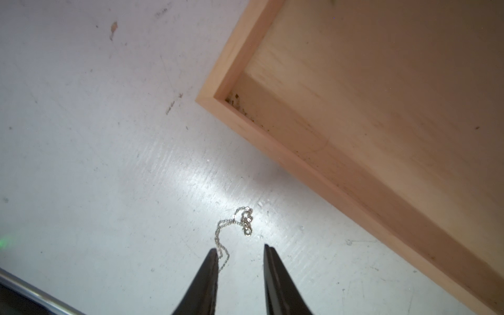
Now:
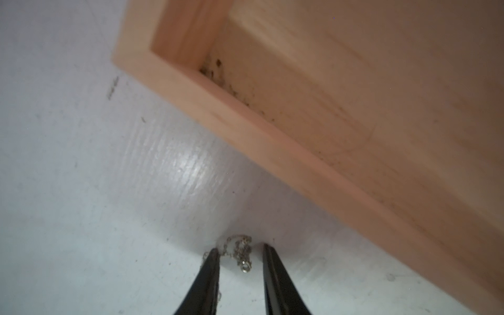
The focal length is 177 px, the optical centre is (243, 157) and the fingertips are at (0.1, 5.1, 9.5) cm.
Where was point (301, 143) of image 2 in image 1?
[285, 145]
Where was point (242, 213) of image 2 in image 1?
[247, 191]
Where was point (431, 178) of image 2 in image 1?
[367, 170]
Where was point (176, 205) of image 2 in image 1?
[202, 185]
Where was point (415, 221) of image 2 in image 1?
[360, 199]
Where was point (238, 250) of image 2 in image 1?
[243, 219]
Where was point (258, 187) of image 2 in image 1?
[258, 174]
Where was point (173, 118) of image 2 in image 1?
[206, 127]
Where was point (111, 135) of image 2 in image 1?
[164, 136]
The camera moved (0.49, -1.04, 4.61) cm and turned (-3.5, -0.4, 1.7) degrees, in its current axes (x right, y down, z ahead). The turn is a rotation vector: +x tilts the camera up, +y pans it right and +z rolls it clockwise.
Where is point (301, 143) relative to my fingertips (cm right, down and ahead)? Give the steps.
Match in image 1: (285, 145)
Lens distortion: small
Corrected for the turn = (285, 145) rotated by (3.5, 0.4, -1.7) degrees = (286, 133)
Disparity in x = 286 − 301 = -15 px
Pixels from centre = 286 − 243 = 43 px
Depth = (focal length × move right − pixels from centre × move ahead) / disparity = (177 × 0.49 − 43 × 4.61) / (-15) = (86.73 − 198.23) / (-15) = -111.5 / (-15) = 7.4 cm
Right of the camera = (x − centre x) × depth / focal length = (301 − 243) × 7.4 / 177 = 2.4 cm
Down from the camera = (y − centre y) × depth / focal length = (143 − 157) × 7.4 / 177 = -0.6 cm
Offset = (right, down, depth) − fingertips = (2.4, -0.6, 7.4) − (0.1, 5.1, 9.5) = (2.3, -5.7, -2.1) cm
Between the fingers? no
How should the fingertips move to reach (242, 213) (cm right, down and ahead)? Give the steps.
Match in image 1: (247, 191)
Lens distortion: small
Corrected for the turn = (247, 191) rotated by (3.5, 0.4, -1.7) degrees = (249, 180)
Disparity in y = 180 − 213 = -33 px
Pixels from centre = 180 − 157 = 23 px
Depth = (focal length × move down − pixels from centre × move ahead) / disparity = (177 × (-1.04) − 23 × 4.61) / (-33) = (-184.08 − 106.03) / (-33) = -290.11 / (-33) = 8.8 cm
Right of the camera ≈ 0.0 cm
Down from the camera ≈ 2.6 cm
Offset = (right, down, depth) − fingertips = (0.0, 2.6, 8.8) − (0.1, 5.1, 9.5) = (-0.1, -2.5, -0.7) cm
Between the fingers? no
